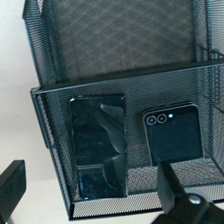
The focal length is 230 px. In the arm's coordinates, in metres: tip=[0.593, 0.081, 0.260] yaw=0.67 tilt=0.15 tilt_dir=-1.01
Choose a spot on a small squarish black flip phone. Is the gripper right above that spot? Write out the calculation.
Small squarish black flip phone: at (176, 132)
Going straight down, the gripper lands at: (100, 105)
Error right in the picture: about 0.097 m
Error up in the picture: about -0.036 m
Picture right, in the arm's axes = (cos(yaw), sin(yaw)) = (cos(0.67), sin(0.67)) = (0.784, 0.621)
Picture up, in the arm's axes = (-sin(yaw), cos(yaw)) = (-0.621, 0.784)
Move = error right * picture right + error up * picture up = 0.097 * (0.784, 0.621) + (-0.036) * (-0.621, 0.784) = (0.098, 0.032) m
Target = tip + move = (0.593, 0.081) + (0.098, 0.032) = (0.691, 0.113) m
Length of the move = sqrt(0.098^2 + 0.032^2) = 0.103 m
Lined up (within 0.02 m)? 0.103 >= 0.02, so no
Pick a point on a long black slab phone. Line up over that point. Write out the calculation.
Long black slab phone: at (99, 145)
Going straight down, the gripper lands at: (100, 105)
Error right in the picture: about -0.003 m
Error up in the picture: about -0.057 m
Picture right, in the arm's axes = (cos(yaw), sin(yaw)) = (cos(0.67), sin(0.67)) = (0.784, 0.621)
Picture up, in the arm's axes = (-sin(yaw), cos(yaw)) = (-0.621, 0.784)
Move = error right * picture right + error up * picture up = -0.003 * (0.784, 0.621) + (-0.057) * (-0.621, 0.784) = (0.033, -0.047) m
Target = tip + move = (0.593, 0.081) + (0.033, -0.047) = (0.626, 0.034) m
Length of the move = sqrt(0.033^2 + (-0.047)^2) = 0.057 m
Lined up already (within 0.02 m)? 0.057 >= 0.02, so no
